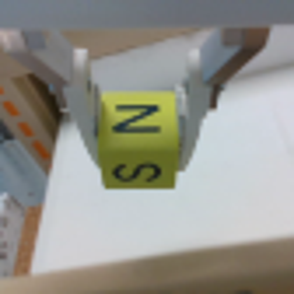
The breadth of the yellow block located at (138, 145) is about 36mm.
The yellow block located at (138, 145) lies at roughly 171mm from the camera.
